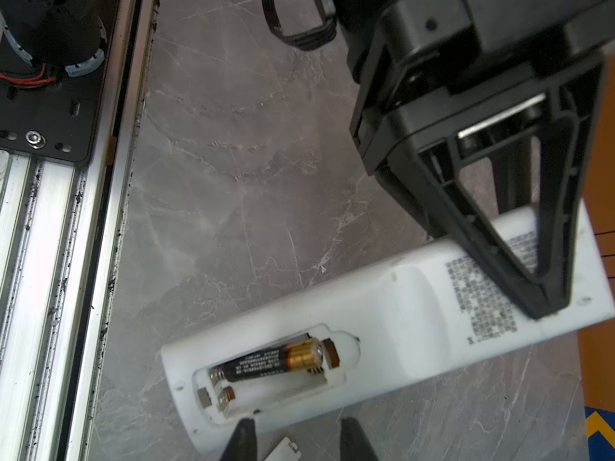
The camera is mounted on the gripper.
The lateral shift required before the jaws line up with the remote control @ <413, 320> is 4.4cm right.
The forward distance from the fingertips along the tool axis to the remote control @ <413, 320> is 4.0cm.
